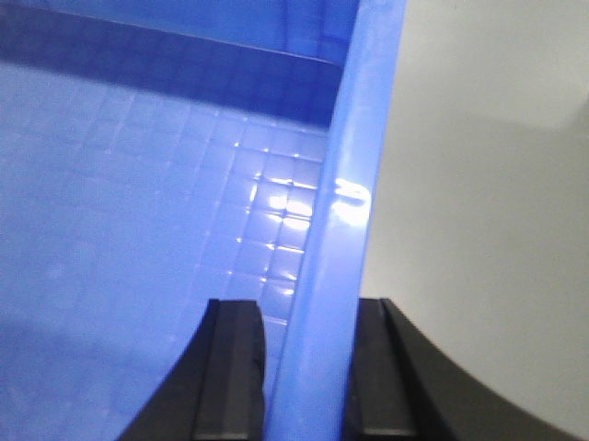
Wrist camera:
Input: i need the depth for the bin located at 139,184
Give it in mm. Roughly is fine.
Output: 288
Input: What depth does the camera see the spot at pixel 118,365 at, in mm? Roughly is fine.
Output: 245
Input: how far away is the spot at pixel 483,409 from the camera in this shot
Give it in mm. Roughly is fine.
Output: 70
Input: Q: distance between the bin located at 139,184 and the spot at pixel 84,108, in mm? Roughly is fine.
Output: 73
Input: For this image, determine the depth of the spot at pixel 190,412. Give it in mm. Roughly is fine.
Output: 75
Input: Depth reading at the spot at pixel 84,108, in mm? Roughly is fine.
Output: 312
